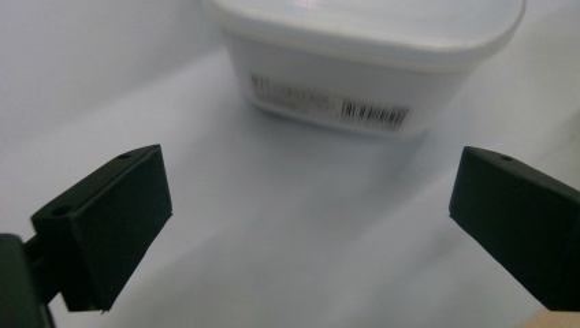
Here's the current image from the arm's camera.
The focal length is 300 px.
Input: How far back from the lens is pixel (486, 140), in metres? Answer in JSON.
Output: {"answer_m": 0.144}
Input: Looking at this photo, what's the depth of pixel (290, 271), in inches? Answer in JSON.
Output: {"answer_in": 4.8}
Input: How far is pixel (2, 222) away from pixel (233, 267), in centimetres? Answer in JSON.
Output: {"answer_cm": 11.0}
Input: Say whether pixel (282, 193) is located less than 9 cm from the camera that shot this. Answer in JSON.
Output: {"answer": false}
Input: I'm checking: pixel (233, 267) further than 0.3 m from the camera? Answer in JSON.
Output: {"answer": false}
